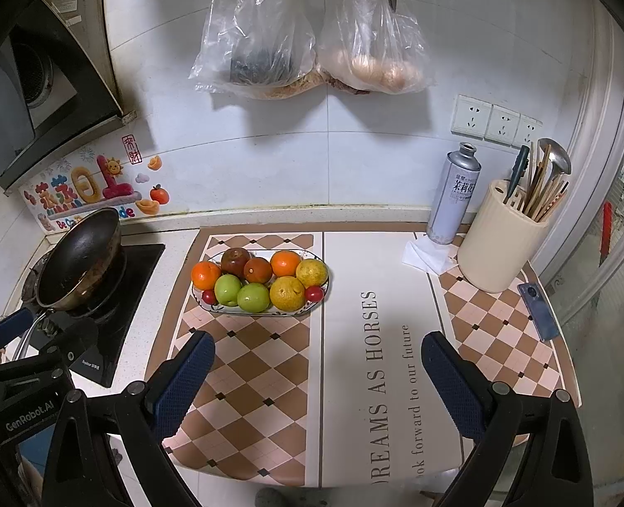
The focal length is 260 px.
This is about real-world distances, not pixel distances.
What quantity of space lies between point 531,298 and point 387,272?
375 millimetres

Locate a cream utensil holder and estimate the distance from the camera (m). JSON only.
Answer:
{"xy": [501, 240], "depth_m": 0.385}

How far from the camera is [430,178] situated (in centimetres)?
54.8

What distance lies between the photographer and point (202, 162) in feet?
1.74

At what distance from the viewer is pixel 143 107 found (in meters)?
0.41

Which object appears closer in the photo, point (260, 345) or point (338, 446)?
point (338, 446)

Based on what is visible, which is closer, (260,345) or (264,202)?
(260,345)

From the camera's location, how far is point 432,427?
11.96 inches

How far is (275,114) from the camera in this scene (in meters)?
0.45

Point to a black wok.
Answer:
[81,259]

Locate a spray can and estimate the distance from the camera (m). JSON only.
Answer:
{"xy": [452, 195], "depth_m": 0.478}

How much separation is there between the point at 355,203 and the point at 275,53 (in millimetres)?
403

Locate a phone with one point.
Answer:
(541, 311)

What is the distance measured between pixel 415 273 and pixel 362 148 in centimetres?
29.0

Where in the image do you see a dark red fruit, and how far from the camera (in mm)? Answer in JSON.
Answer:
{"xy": [235, 262], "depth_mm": 484}

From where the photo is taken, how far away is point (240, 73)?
11.49 inches

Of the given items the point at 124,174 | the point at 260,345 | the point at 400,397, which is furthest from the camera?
the point at 124,174

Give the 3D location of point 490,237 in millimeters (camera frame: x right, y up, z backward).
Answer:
(344, 34, -408)

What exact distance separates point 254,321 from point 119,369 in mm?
325

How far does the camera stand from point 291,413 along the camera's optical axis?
0.34m

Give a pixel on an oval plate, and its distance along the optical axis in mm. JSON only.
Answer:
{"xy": [228, 309], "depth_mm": 465}

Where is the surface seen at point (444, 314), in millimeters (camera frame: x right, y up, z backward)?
(260, -119, -445)

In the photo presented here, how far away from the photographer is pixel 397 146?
49.4 centimetres
